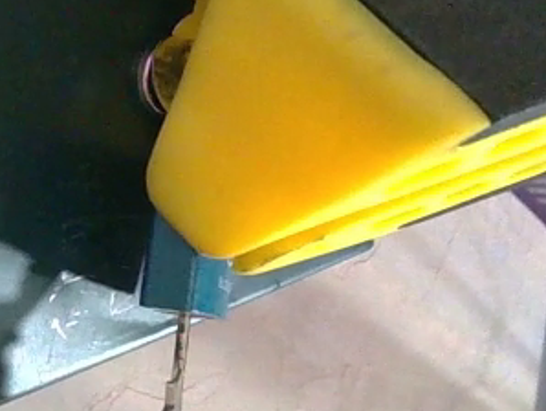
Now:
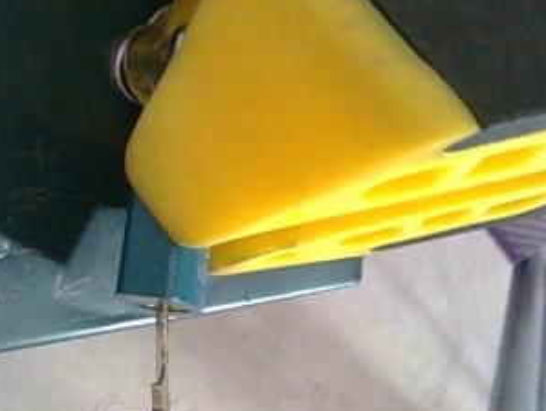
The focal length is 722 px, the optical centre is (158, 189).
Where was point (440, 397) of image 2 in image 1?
[483, 372]
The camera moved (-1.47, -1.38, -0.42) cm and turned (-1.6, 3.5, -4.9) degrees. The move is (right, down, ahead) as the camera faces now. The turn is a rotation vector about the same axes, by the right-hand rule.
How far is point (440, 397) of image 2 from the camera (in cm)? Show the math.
Same point in image 1: (483, 372)
Lens distortion: small
Without the rotation = (483, 372) rotated by (1.6, -3.5, 4.9) degrees = (414, 371)
Disparity in x = 414 - 440 = -26 px
Pixels from centre = 414 - 158 = 256 px
Depth = (focal length · move right - pixels from centre · move ahead) / disparity = (722 · (-1.47) - 256 · (-0.42)) / (-26) = (-1061.34 - (-107.52)) / (-26) = -953.82 / (-26) = 36.7 cm
